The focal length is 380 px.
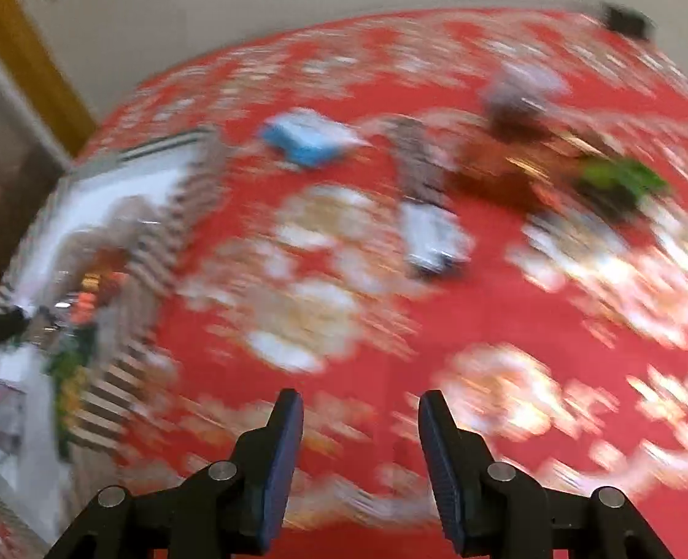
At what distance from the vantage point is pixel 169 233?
0.228m

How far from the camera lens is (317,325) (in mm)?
197

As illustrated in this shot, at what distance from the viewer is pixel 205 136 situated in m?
0.283

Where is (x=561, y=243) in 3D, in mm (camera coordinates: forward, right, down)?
(189, 123, -23)

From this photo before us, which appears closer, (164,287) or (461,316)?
(461,316)

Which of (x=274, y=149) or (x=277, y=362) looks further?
(x=274, y=149)

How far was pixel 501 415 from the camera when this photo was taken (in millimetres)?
150

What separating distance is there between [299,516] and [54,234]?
381mm

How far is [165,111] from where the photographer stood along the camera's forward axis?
416 mm

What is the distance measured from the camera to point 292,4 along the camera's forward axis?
465 mm

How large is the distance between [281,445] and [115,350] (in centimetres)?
14.8

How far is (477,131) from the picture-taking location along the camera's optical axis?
256mm

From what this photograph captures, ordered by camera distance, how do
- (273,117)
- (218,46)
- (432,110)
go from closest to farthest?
(432,110)
(273,117)
(218,46)

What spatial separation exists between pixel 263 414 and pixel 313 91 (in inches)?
11.78

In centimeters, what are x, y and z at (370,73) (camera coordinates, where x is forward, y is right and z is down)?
(33.7, 2.4, -20.6)

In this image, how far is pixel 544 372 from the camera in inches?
6.10

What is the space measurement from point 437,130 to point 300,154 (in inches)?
4.08
